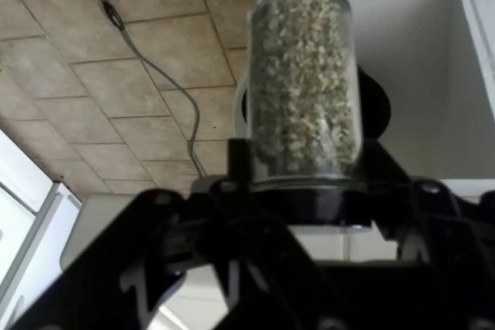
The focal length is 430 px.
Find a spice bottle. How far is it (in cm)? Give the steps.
Location: (303, 89)
Endpoints: (249, 89), (357, 84)
Apparent span = √((357 - 249)² + (89 - 84)²) = 108 px
Real span ≈ 3.7 cm
Distance from the camera = focal length · real span / apparent span = 430 · 3.7 / 108 = 14.7 cm
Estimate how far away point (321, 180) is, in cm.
12.8
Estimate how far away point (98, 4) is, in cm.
136.9
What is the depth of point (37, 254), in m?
2.203
